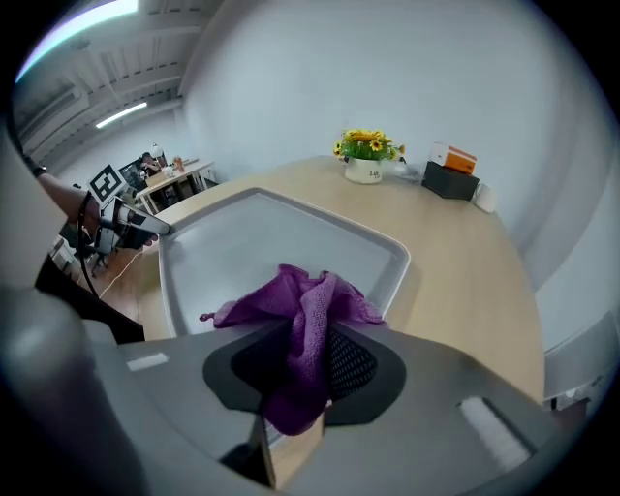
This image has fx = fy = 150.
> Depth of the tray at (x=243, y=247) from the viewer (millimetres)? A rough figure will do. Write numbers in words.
two hundred nine millimetres
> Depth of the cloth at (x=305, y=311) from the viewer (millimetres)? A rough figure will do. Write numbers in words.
ninety-two millimetres
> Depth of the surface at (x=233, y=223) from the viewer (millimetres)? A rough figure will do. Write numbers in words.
two hundred sixty-one millimetres
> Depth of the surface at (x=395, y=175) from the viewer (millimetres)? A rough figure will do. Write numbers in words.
four hundred seventy-two millimetres
